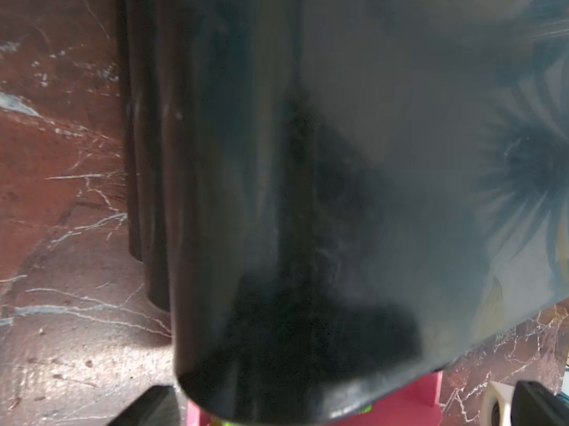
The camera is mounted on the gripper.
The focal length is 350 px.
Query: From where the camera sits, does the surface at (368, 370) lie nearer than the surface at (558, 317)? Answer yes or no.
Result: yes
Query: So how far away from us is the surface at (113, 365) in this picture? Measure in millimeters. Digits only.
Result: 245
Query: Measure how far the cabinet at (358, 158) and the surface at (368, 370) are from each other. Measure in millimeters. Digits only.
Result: 50
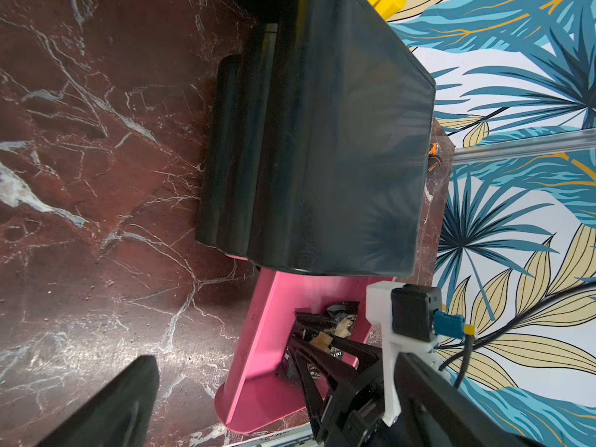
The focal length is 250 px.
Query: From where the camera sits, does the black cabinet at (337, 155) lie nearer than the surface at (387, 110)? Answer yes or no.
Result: yes
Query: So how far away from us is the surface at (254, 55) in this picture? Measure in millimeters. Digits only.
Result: 217
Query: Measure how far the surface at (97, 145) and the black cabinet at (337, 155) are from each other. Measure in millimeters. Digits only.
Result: 228
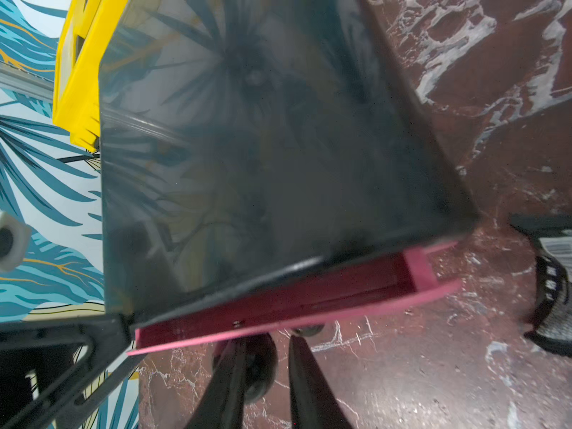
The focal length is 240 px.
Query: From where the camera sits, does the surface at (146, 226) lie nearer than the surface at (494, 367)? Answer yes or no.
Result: yes
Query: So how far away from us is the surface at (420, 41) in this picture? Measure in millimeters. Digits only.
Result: 225
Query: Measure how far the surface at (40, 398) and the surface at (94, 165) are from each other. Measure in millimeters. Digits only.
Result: 619
